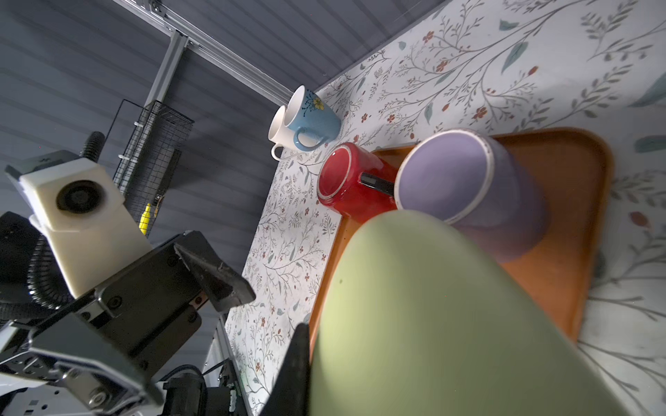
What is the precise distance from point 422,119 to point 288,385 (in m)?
0.331

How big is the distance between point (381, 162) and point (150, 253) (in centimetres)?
25.0

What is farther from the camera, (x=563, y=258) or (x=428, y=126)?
(x=428, y=126)

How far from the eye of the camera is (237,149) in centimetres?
77.3

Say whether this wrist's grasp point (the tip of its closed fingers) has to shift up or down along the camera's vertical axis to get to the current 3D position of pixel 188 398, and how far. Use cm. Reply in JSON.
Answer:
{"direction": "down", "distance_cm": 29.1}

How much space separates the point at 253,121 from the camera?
794 mm

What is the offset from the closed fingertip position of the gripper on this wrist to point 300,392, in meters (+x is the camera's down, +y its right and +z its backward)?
(0.000, -0.005, 0.029)

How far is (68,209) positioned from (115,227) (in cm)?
3.0

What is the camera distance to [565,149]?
184 millimetres

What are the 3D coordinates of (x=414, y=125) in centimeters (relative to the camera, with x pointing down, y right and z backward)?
(-10.2, 13.1, -32.8)

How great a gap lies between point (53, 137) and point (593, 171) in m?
0.932

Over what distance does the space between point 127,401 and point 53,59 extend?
0.791 meters

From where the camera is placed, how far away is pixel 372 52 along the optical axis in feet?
1.622

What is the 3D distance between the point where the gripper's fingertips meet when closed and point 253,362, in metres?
0.504

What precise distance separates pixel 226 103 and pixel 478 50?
2.263ft

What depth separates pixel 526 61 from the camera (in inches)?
9.10

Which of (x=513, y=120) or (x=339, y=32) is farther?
(x=339, y=32)

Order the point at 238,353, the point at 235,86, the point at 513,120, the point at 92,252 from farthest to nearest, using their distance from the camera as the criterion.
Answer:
1. the point at 235,86
2. the point at 238,353
3. the point at 513,120
4. the point at 92,252

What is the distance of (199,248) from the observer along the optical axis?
0.577 ft

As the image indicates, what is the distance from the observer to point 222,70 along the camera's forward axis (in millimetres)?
736

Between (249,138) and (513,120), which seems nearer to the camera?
(513,120)

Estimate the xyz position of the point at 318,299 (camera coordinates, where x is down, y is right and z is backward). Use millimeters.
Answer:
(141, -4, -366)

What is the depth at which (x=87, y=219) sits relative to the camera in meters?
0.141

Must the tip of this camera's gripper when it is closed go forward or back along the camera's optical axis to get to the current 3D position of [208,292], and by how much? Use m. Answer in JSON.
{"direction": "forward", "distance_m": 0.093}

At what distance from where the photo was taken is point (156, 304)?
17.4 cm

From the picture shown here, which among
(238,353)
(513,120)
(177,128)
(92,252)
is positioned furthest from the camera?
(177,128)

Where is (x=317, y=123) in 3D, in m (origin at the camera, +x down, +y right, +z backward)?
(-0.147, -0.008, -0.461)
